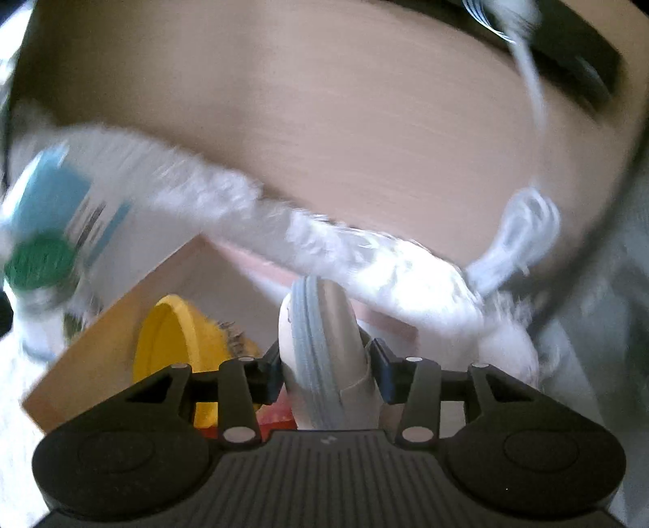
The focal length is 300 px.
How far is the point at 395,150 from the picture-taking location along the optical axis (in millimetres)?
243

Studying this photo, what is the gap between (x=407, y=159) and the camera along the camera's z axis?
0.25m

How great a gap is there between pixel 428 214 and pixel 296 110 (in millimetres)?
153

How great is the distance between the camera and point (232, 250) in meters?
0.22

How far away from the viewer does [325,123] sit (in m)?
0.24

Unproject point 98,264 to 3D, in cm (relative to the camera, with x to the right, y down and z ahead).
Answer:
(-20.3, -0.7, 21.0)

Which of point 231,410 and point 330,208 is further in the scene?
point 330,208

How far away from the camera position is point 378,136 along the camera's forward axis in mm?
239

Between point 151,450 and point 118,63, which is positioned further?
point 118,63

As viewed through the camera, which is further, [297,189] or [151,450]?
[297,189]

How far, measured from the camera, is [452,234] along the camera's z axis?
275mm

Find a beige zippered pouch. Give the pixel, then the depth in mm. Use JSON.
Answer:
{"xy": [321, 345], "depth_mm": 104}

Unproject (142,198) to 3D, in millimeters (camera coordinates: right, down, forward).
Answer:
(-172, -68, 234)

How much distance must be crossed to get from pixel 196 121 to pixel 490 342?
13.28 inches

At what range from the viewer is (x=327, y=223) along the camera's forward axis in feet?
0.90

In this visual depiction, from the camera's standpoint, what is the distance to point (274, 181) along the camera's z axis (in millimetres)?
273

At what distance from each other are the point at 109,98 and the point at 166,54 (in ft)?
0.30

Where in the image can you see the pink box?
[122,329]

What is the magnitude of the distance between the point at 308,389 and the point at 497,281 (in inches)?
9.05
